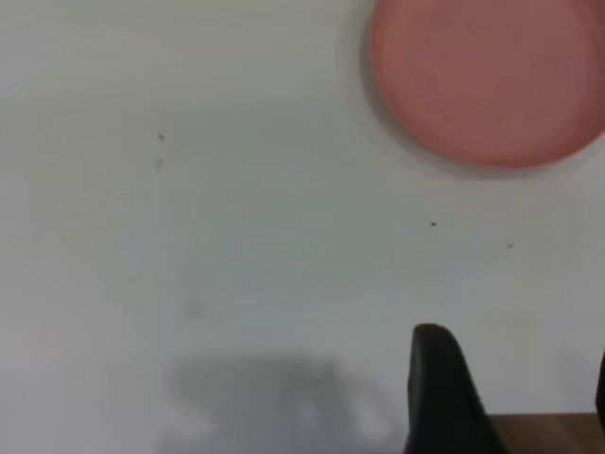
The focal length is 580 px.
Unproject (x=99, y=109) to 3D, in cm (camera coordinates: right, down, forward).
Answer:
(-16.0, -9.6, 44.8)

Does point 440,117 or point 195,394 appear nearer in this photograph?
point 195,394

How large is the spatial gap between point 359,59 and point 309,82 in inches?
1.78

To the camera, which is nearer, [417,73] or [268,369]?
[268,369]

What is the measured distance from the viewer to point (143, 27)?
1.528 ft

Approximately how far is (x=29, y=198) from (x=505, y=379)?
365 millimetres

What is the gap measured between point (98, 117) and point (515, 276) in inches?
13.17

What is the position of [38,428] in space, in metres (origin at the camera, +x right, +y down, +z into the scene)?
(-0.180, 0.130, 0.389)

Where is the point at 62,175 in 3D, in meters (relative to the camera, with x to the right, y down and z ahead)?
(-0.183, -0.043, 0.434)

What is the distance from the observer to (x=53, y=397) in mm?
394

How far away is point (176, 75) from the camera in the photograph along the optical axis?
1.497 feet

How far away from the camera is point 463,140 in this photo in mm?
444

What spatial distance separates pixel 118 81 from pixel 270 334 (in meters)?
0.23

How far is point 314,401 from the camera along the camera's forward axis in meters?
0.40

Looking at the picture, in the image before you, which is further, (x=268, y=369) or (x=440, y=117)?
(x=440, y=117)

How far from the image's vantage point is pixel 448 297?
0.42 metres

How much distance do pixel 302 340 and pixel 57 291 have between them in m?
0.18

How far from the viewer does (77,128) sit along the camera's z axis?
0.44 metres

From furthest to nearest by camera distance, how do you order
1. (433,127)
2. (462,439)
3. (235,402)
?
1. (433,127)
2. (235,402)
3. (462,439)

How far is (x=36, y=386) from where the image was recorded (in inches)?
15.59

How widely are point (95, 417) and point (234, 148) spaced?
0.21 meters

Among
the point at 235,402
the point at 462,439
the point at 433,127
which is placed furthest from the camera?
the point at 433,127

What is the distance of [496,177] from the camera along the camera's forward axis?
17.49 inches
